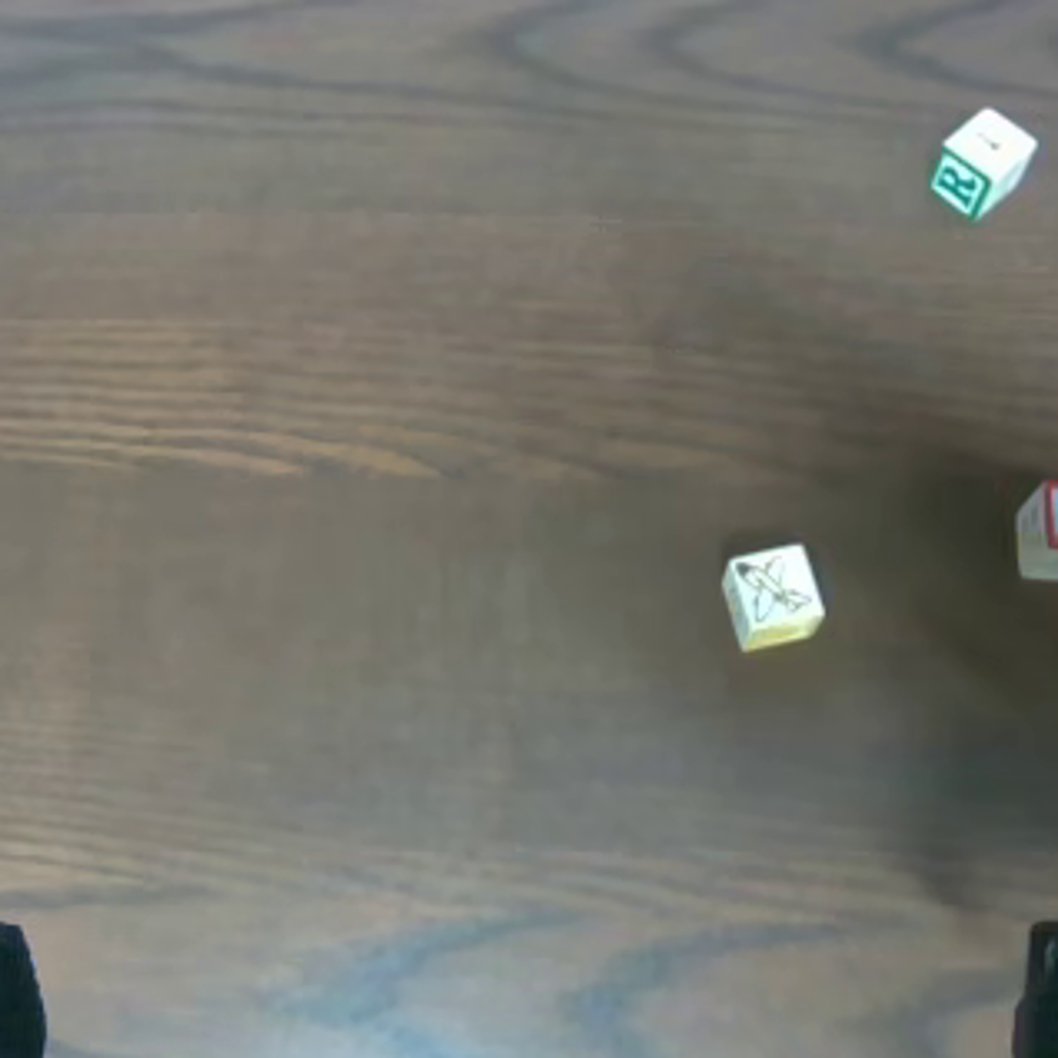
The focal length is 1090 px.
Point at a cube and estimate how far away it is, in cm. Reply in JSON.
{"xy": [770, 593], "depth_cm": 41.7}
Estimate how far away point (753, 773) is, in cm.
42.4
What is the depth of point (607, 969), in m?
0.404
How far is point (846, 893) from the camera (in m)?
0.407
